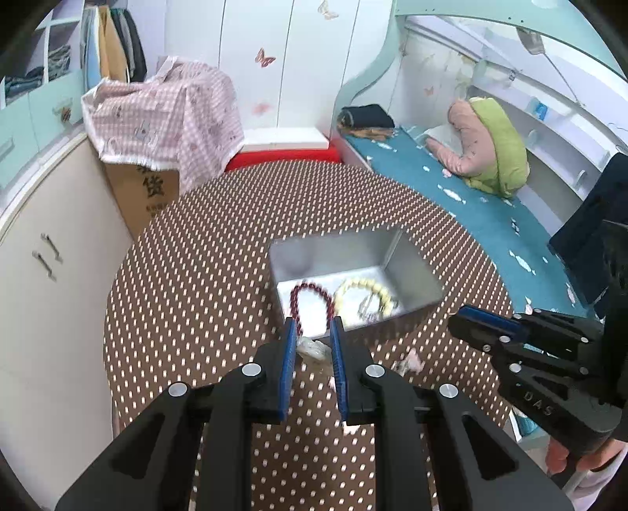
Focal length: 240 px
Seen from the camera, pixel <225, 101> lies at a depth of 0.996 m.
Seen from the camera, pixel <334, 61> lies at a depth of 1.153 m.
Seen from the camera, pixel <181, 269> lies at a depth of 0.265 m.
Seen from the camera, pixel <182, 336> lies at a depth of 0.215 m.
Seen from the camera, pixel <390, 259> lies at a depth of 0.279 m.
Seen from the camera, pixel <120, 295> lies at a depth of 0.229 m.
